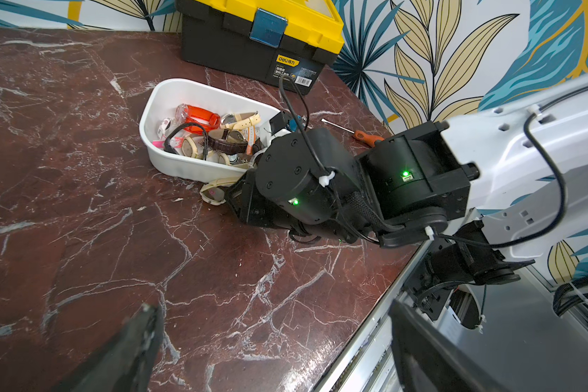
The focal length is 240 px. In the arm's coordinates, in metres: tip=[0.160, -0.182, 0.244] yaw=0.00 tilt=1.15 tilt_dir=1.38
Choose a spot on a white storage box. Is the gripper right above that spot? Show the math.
White storage box: at (172, 163)
Going straight down, the gripper lands at: (194, 350)
Error right in the picture ≈ -0.076 m
Error up in the picture ≈ 0.200 m
Picture right, in the arm's axes = (cos(yaw), sin(yaw)) = (cos(0.00), sin(0.00)) = (1.000, 0.000)
Picture up, in the arm's axes = (-sin(yaw), cos(yaw)) = (0.000, 1.000)
Move = error right × picture right + error up × picture up = -0.076 × (1.000, 0.000) + 0.200 × (0.000, 1.000) = (-0.076, 0.200) m
New position = tip + move = (0.160, -0.182) + (-0.076, 0.200) = (0.084, 0.018) m
Distance to move = √((-0.076)² + 0.200²) = 0.214 m
Lined up (within 0.02 m)? 0.214 ≥ 0.02, so no
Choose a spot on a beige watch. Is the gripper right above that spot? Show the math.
Beige watch: at (212, 193)
Going straight down, the gripper lands at: (194, 350)
Error right in the picture ≈ -0.010 m (as if seen from straight overhead; perspective puts the point's pixel right of the landing spot)
Error up in the picture ≈ 0.194 m
Picture right, in the arm's axes = (cos(yaw), sin(yaw)) = (cos(0.00), sin(0.00)) = (1.000, 0.000)
Picture up, in the arm's axes = (-sin(yaw), cos(yaw)) = (0.000, 1.000)
Move = error right × picture right + error up × picture up = -0.010 × (1.000, 0.000) + 0.194 × (0.000, 1.000) = (-0.010, 0.194) m
New position = tip + move = (0.160, -0.182) + (-0.010, 0.194) = (0.150, 0.012) m
Distance to move = √((-0.010)² + 0.194²) = 0.194 m
Lined up (within 0.02 m)? 0.194 ≥ 0.02, so no
